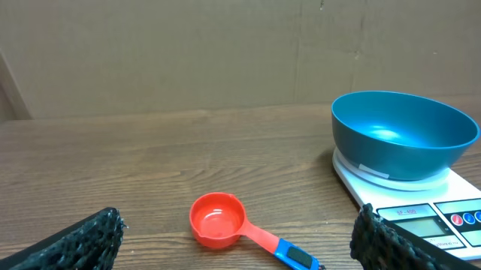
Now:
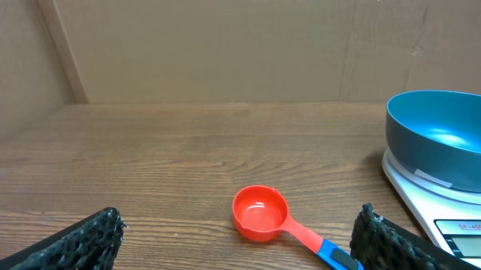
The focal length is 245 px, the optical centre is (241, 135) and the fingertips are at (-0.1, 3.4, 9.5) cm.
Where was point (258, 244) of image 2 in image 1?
[218, 252]
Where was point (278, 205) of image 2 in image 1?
[236, 210]
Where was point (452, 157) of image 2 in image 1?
[387, 151]
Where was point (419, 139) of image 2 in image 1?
[359, 136]
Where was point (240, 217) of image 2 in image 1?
[198, 226]
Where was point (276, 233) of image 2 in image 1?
[235, 238]
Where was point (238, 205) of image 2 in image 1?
[196, 214]
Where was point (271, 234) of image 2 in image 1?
[230, 240]
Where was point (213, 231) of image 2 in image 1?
[171, 243]
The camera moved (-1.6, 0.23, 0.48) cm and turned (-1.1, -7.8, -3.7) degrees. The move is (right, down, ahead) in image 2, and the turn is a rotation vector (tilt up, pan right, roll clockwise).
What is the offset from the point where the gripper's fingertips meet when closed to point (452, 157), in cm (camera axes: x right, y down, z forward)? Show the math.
Same point in image 1: (387, 151)
Lens distortion: small, but the parallax is too slight for a reliable depth
Estimated depth: about 24.4 cm
Right of the camera: about 21.2 cm
Down from the camera: about 2.2 cm
From the fingertips = (right, down, depth) - fingertips = (21.2, 2.2, 24.4) - (-0.1, 3.4, 9.5) = (21.3, -1.2, 14.9) cm
Would closing now pinch that exact spot? no
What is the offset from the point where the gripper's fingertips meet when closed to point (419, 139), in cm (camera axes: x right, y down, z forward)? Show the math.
Same point in image 1: (359, 136)
Lens distortion: small, but the parallax is too slight for a reliable depth
Estimated depth: about 26.1 cm
Right of the camera: about 19.2 cm
Down from the camera: about 0.4 cm
From the fingertips = (right, down, depth) - fingertips = (19.2, 0.4, 26.1) - (-0.1, 3.4, 9.5) = (19.3, -3.0, 16.6) cm
Would closing now pinch that exact spot? no
